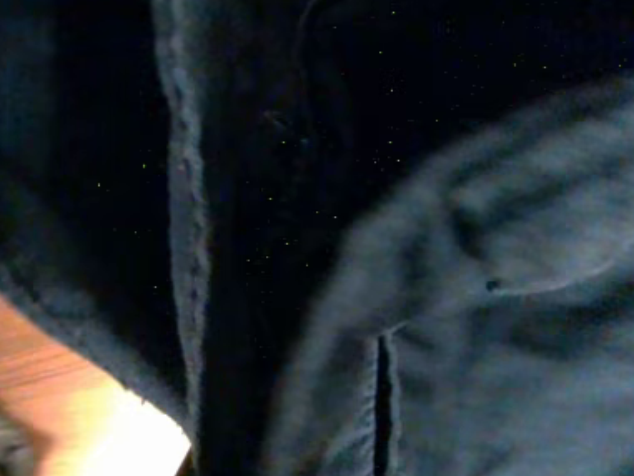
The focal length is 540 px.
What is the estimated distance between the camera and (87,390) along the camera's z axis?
32.3 centimetres

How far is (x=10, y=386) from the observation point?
336 millimetres

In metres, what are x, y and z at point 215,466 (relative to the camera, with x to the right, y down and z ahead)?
(-0.014, 0.032, 0.074)

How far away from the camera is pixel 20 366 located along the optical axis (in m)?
0.327

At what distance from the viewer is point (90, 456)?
0.344 metres

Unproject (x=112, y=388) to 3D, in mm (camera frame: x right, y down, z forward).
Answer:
(-127, 93, 318)

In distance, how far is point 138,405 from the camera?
12.54 inches

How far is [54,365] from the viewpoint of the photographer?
1.052 ft

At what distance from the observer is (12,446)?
0.345 meters

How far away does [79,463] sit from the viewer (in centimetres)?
34.9

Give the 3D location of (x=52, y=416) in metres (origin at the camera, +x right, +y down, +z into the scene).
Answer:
(-0.178, 0.120, 0.338)

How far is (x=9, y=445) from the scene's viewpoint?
1.129 ft
